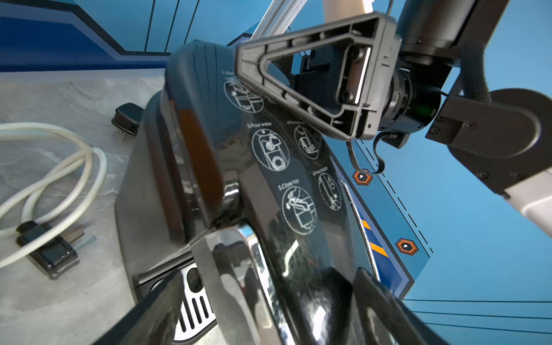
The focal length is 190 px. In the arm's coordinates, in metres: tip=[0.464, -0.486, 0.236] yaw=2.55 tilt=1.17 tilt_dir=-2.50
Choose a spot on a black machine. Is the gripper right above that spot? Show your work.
Black machine: at (234, 199)
Where the gripper would land: (270, 278)
Offset right in the picture ≈ -0.031 m
Offset up in the picture ≈ 0.026 m
Picture right, in the arm's axes = (cos(yaw), sin(yaw)) = (cos(2.55), sin(2.55)) = (-0.830, 0.558)
Picture up, in the arm's axes = (-sin(yaw), cos(yaw)) = (-0.558, -0.830)
Move = offset right * picture right + offset up * picture up = -0.031 * (-0.830, 0.558) + 0.026 * (-0.558, -0.830) = (0.011, -0.039) m
New position = tip + move = (0.464, -0.486) + (0.011, -0.039) = (0.475, -0.525) m
Distance to move = sqrt(0.011^2 + (-0.039)^2) = 0.041 m
Lined up (within 0.02 m)? 0.041 >= 0.02, so no
